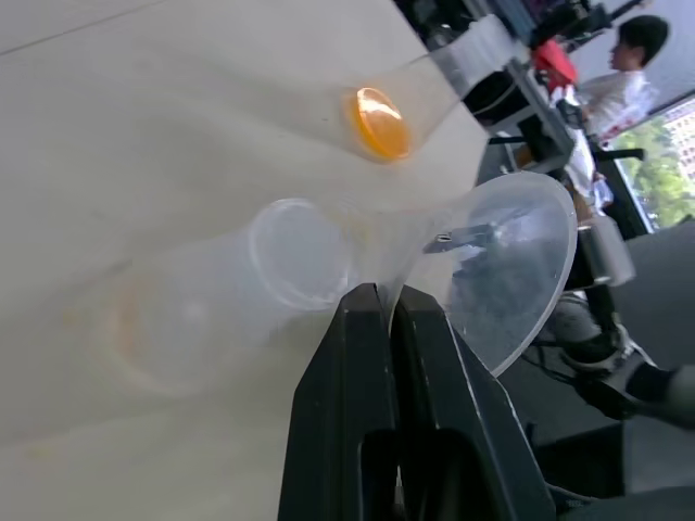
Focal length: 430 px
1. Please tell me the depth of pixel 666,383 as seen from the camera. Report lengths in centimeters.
From the lens, pixel 666,383 is about 39.7cm away.
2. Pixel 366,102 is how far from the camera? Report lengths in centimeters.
Measured from the camera, pixel 366,102 is 42.2cm away.
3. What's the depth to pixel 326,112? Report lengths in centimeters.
From the lens, pixel 326,112 is about 39.0cm away.
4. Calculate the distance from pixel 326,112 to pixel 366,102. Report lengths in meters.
The distance of pixel 326,112 from pixel 366,102 is about 0.054m.
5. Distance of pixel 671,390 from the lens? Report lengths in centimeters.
The z-distance from the camera to pixel 671,390 is 39.2cm.
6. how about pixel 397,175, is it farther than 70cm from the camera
No
